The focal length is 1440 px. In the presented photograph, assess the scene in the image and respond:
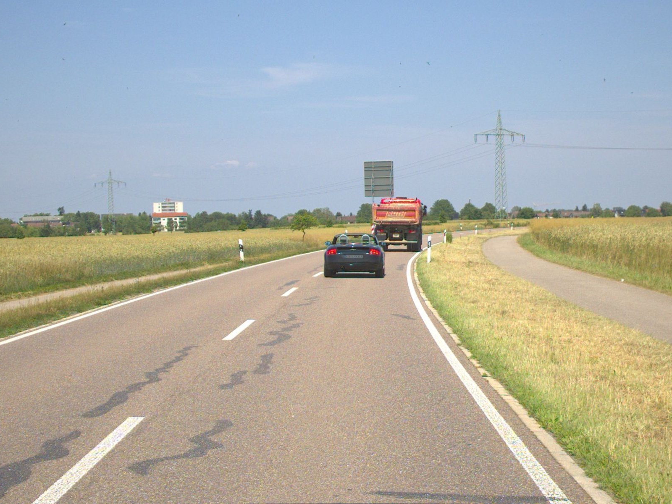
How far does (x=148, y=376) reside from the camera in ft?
48.2

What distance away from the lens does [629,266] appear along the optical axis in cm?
4792

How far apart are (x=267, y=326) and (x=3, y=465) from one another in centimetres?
1251

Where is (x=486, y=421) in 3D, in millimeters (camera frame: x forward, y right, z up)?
(11481, 1199, -1343)

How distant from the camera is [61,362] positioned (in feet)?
52.3

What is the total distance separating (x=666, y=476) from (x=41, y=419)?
516 cm

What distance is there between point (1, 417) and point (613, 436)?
4826 mm

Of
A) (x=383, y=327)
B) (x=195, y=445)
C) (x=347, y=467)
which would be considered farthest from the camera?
(x=383, y=327)

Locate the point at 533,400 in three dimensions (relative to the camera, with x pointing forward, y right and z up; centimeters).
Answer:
(1271, 175, -130)

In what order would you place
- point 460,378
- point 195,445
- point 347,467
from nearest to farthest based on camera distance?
point 347,467 → point 195,445 → point 460,378

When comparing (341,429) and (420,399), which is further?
(420,399)

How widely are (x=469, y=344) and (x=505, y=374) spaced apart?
3.94m

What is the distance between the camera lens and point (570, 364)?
50.2 feet

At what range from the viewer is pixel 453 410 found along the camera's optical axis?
12072 mm

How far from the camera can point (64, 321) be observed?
75.0ft

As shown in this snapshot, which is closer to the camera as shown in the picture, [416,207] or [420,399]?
[420,399]

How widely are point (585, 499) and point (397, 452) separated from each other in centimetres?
188

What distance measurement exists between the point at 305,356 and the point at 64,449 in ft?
23.5

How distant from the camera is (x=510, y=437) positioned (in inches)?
417

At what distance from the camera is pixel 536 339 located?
62.6 ft

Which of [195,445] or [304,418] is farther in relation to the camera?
[304,418]

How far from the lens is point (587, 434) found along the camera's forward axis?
1025 cm

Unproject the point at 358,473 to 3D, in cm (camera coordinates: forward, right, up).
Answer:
(897, 14, -137)
